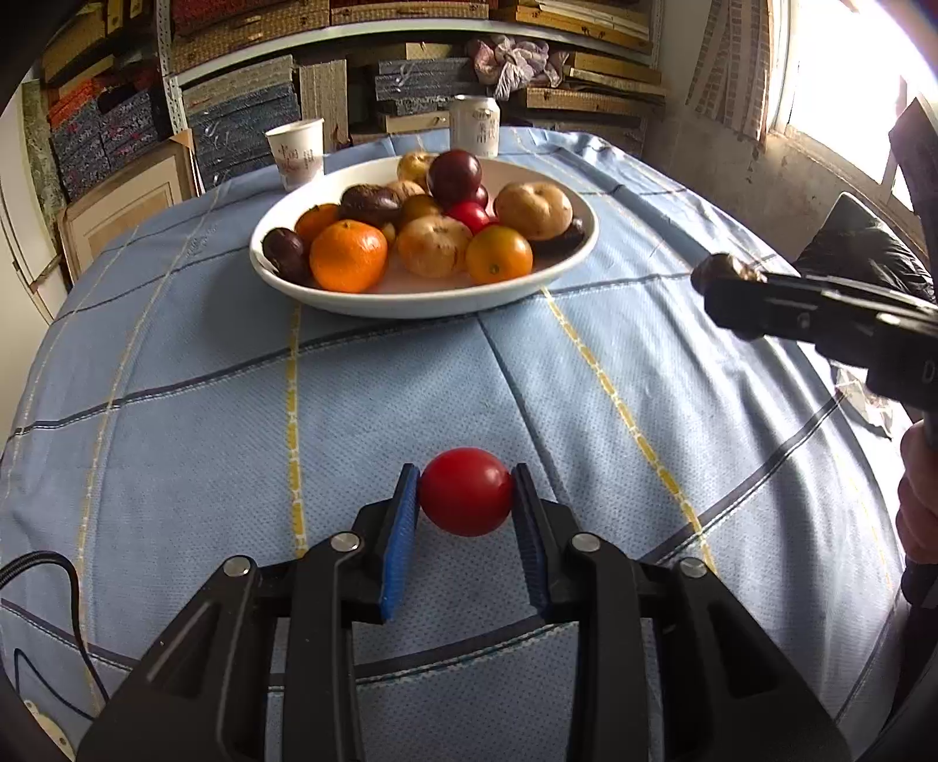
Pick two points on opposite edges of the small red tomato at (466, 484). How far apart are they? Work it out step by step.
Physical size ≈ 3.0 cm
Opposite edges: (466, 447), (466, 537)
Size in pixels = 537 - 447 = 90 px
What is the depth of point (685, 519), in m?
0.131
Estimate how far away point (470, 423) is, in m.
0.162
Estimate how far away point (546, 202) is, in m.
0.183
